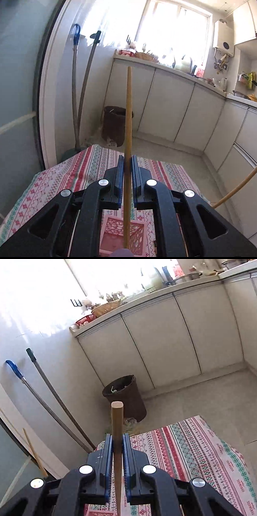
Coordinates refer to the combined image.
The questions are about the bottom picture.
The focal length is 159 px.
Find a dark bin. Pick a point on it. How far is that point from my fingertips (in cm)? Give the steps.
Where the fingertips would meet: at (119, 444), depth ≈ 12.9 cm
Dark bin: at (126, 397), depth ≈ 104.2 cm
Forward = object depth − fingertip depth = 104.2 − 12.9 = 91.3 cm
Right of the fingertips ≈ 5.2 cm
Down from the fingertips ≈ -5.4 cm
Distance = √(forward² + right² + down²) = √(91.3² + 5.2² + (-5.4)²) = 91.6 cm
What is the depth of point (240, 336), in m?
0.83
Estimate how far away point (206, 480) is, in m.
0.33
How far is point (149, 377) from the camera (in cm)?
122.2
